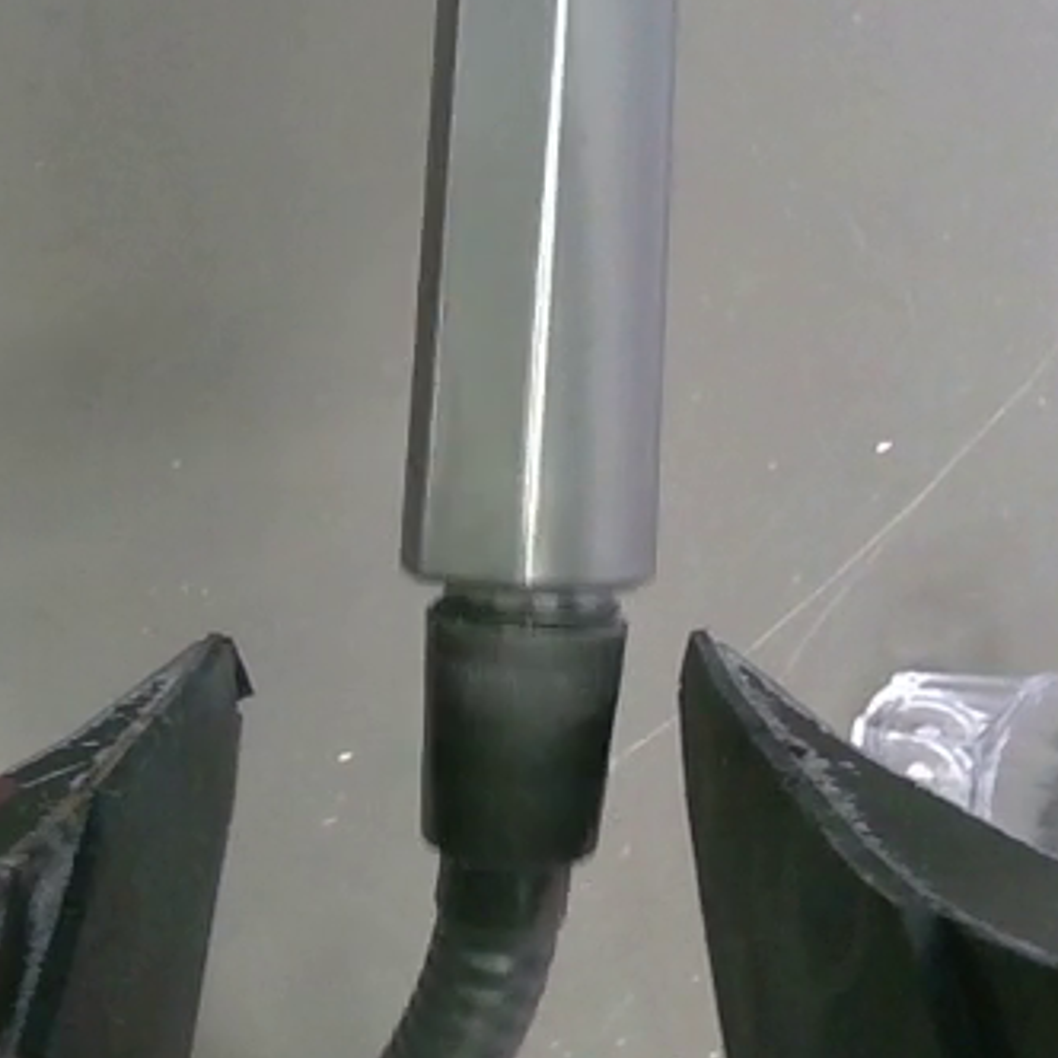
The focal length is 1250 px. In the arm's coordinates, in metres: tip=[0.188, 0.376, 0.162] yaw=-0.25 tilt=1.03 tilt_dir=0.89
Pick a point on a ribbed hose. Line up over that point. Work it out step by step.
Ribbed hose: pixel (454, 1043)
Where the gripper would land: (462, 664)
Offset right in the image: about -0.010 m
Offset up in the image: about -0.038 m
Image right, in the arm's axes = (cos(yaw), sin(yaw)) = (cos(-0.25), sin(-0.25)) = (0.969, -0.247)
Image up, in the arm's axes = (-sin(yaw), cos(yaw)) = (0.247, 0.969)
Move = offset right * image right + offset up * image up = -0.010 * (0.969, -0.247) + (-0.038) * (0.247, 0.969) = (-0.019, -0.034) m
New position = tip + move = (0.188, 0.376) + (-0.019, -0.034) = (0.169, 0.342) m
Length of the move = sqrt((-0.019)^2 + (-0.034)^2) = 0.039 m
Already lined up (within 0.02 m)? 0.039 >= 0.02, so no
